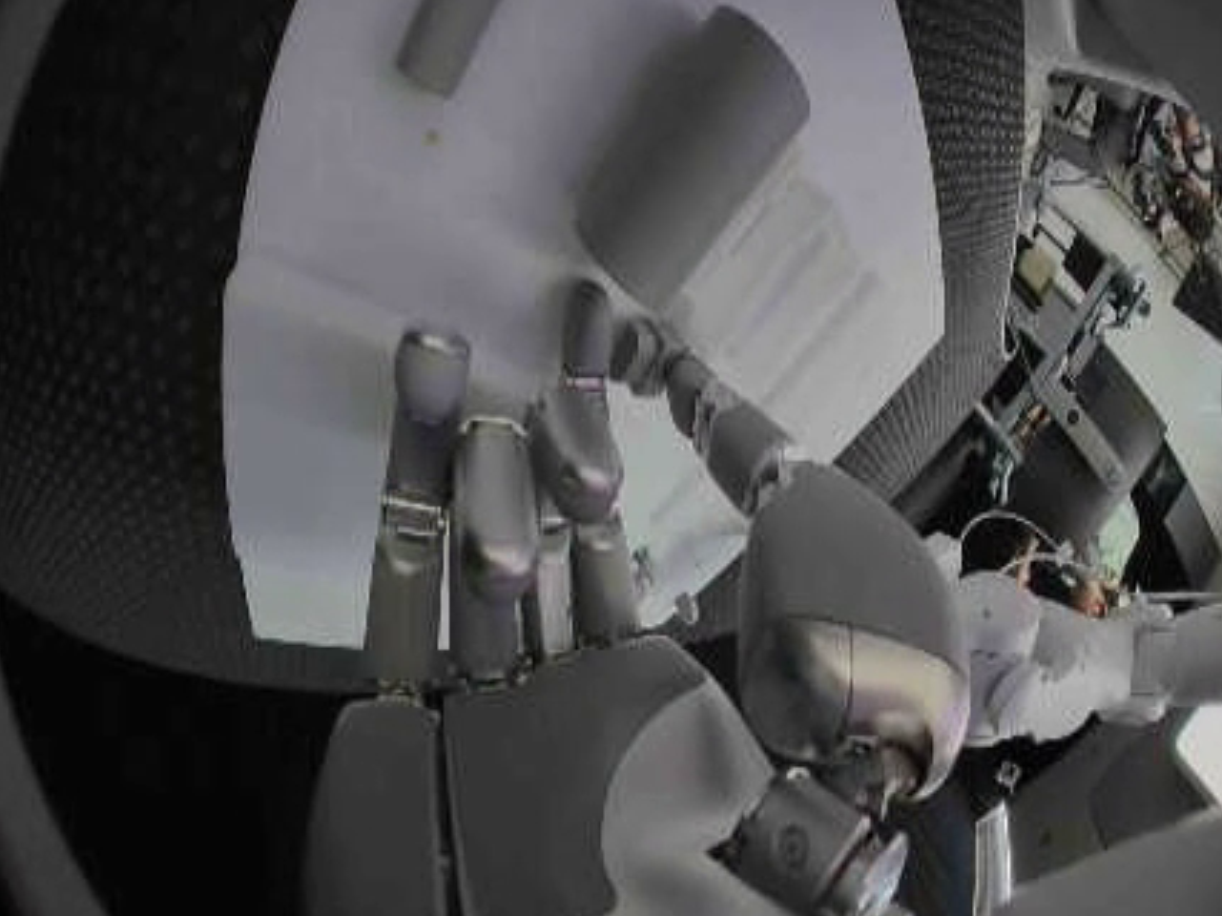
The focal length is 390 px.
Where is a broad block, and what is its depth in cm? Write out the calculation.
Position in the image: (693, 150)
Opposite edges: (603, 267), (774, 41)
Apparent size = √((774 - 603)² + (267 - 41)²) = 283 px
True size ≈ 5.7 cm
Depth = focal length × true size / apparent size = 390 × 5.7 / 283 = 7.9 cm
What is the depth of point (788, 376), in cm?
19.8
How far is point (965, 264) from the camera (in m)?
0.220
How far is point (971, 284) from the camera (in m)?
0.244
